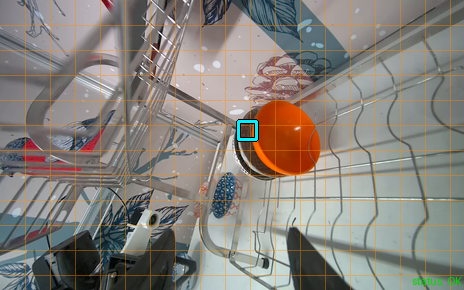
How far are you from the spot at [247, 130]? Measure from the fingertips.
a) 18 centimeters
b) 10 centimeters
a
